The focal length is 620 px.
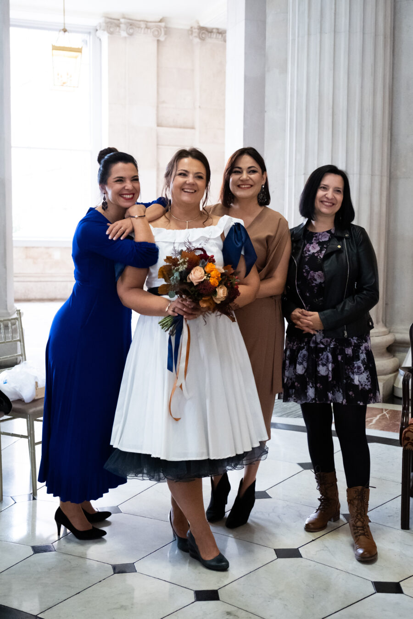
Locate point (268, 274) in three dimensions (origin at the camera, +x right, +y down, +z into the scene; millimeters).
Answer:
(321, -181, 3219)

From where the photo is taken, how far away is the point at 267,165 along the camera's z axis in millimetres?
6719

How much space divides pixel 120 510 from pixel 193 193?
189 centimetres

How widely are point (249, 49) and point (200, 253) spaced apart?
5310mm

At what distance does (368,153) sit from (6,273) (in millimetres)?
3591

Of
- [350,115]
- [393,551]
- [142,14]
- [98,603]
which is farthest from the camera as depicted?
[142,14]

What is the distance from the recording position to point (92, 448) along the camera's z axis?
9.96 feet

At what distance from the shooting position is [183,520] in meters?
3.14

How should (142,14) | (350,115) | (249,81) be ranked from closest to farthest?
1. (350,115)
2. (249,81)
3. (142,14)

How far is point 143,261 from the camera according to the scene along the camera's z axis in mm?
2709

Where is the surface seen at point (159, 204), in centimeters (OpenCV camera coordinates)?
(-22, -50, 294)

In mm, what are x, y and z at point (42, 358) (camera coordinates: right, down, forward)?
(-2004, 604, 7637)

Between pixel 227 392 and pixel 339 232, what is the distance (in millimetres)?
1006

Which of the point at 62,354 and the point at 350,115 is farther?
the point at 350,115

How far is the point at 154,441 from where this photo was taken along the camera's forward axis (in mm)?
2654

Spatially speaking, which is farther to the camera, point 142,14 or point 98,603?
point 142,14

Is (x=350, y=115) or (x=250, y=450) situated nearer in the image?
(x=250, y=450)

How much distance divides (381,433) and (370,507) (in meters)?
1.46

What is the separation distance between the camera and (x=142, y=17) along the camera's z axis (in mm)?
14180

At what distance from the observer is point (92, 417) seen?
9.91 ft

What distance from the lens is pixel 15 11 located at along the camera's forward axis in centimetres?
1391

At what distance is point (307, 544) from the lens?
3.14 metres

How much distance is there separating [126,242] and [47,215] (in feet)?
42.9
